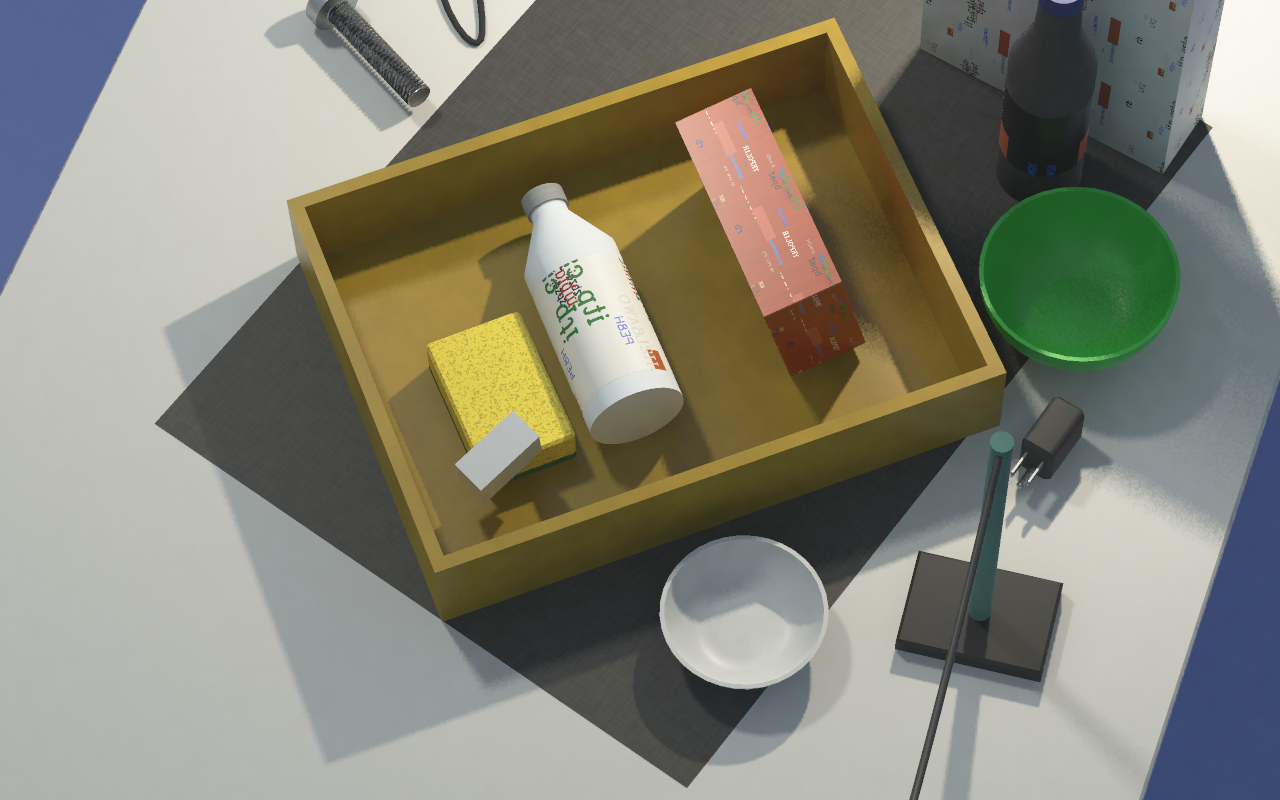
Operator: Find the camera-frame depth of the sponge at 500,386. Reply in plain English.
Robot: The distance between the camera and the sponge at 500,386 comes out to 2.7 m.
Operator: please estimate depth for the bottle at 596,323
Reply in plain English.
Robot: Along the camera's viewing axis, the bottle at 596,323 is 2.7 m out.
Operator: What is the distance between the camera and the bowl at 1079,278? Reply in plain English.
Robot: The bowl at 1079,278 lies at roughly 2.8 m from the camera.
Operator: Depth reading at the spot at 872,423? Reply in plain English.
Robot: The spot at 872,423 lies at roughly 2.7 m from the camera.
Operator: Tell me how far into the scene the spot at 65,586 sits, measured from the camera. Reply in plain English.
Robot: Relative to the camera, the spot at 65,586 sits at a depth of 2.7 m.
